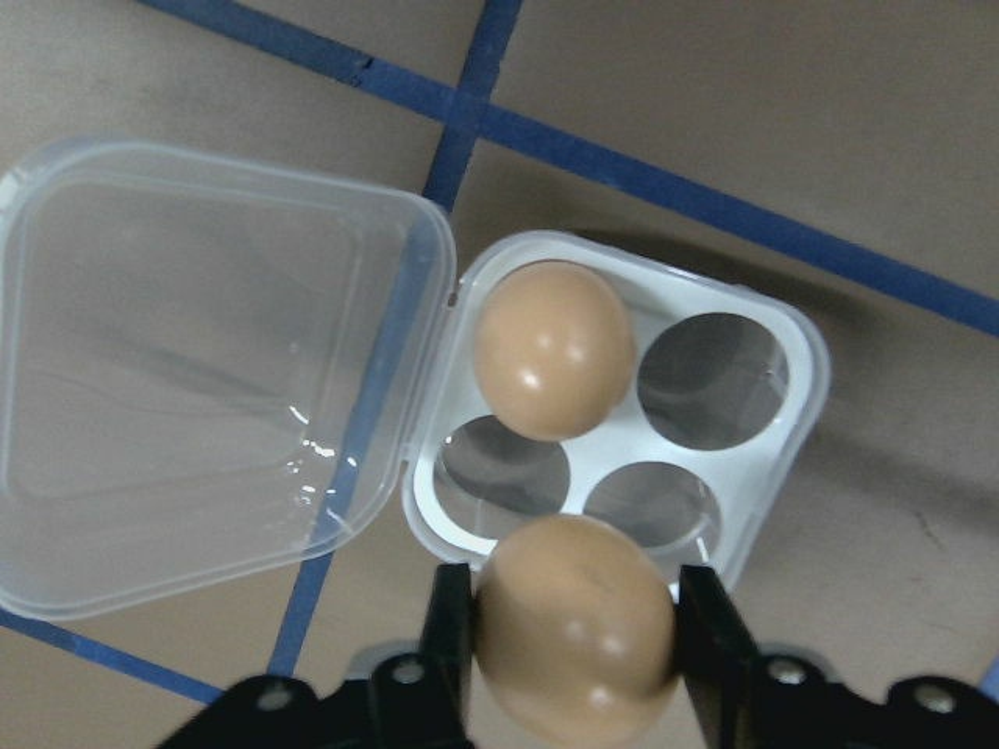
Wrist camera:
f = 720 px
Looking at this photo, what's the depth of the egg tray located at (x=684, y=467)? 20.6 centimeters
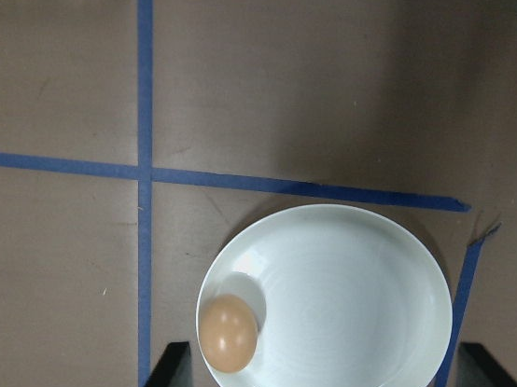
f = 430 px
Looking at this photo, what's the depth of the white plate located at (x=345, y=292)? 31.6 centimeters
